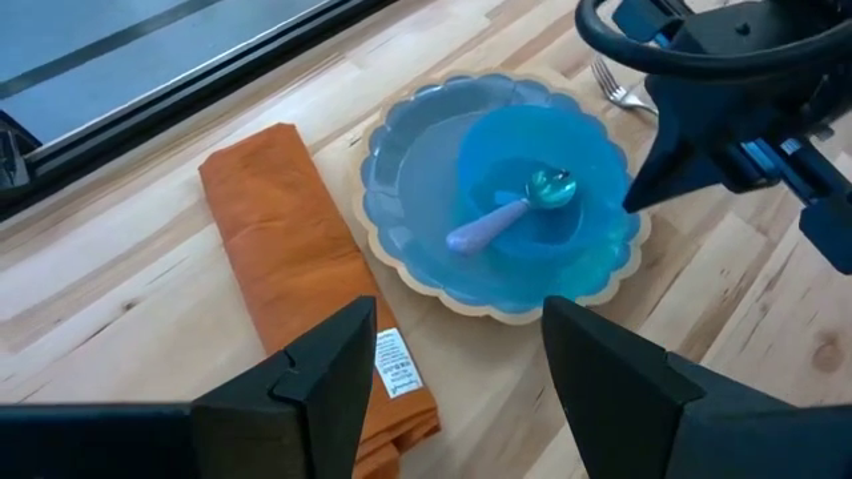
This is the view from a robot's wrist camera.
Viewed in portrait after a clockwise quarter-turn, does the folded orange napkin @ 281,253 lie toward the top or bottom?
top
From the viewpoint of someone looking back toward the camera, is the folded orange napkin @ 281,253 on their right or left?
right
